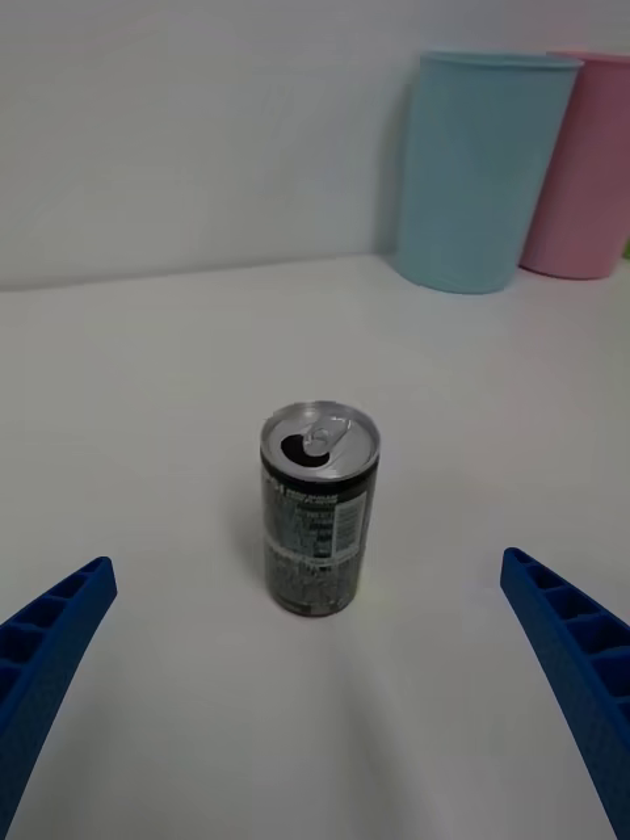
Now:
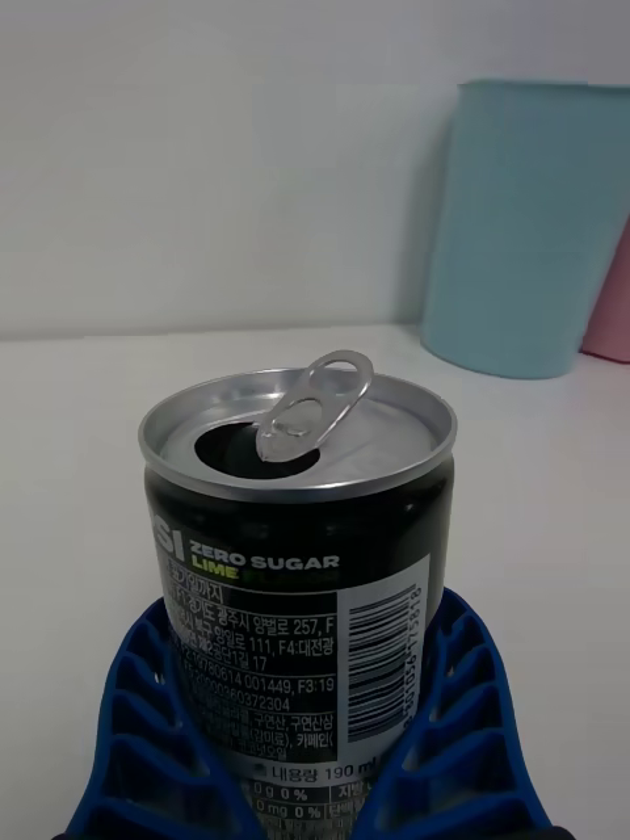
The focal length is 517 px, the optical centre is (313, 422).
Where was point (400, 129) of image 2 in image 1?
[370, 91]
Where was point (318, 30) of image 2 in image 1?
[300, 15]
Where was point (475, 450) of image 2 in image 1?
[431, 345]
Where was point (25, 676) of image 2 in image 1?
[170, 476]
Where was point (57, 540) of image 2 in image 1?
[162, 412]
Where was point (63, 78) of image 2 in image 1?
[103, 71]
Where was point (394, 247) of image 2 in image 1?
[369, 190]
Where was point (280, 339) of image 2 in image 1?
[282, 271]
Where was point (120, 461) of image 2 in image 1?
[186, 365]
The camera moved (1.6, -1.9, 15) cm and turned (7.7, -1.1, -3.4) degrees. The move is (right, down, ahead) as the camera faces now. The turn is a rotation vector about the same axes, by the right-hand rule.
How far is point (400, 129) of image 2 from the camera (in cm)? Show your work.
Same point in image 1: (370, 91)
Lens distortion: small
Corrected for the turn = (370, 91) rotated by (-7.7, 1.1, 3.4) degrees = (392, 185)
Shift in y = 185 - 129 = 56 px
Pixels from centre = 185 - 422 = -237 px
Depth = (focal length * move down - pixels from centre * move ahead) / shift = (517 * (-1.9) - (-237) * 15) / 56 = (-982.3 - (-3555)) / 56 = 2572.7 / 56 = 45.9 cm
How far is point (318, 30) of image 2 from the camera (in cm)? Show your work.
Same point in image 1: (300, 15)
Lens distortion: small
Corrected for the turn = (300, 15) rotated by (-7.7, 1.1, 3.4) degrees = (331, 117)
Shift in y = 117 - 30 = 87 px
Pixels from centre = 117 - 422 = -305 px
Depth = (focal length * move down - pixels from centre * move ahead) / shift = (517 * (-1.9) - (-305) * 15) / 87 = (-982.3 - (-4575)) / 87 = 3592.7 / 87 = 41.3 cm
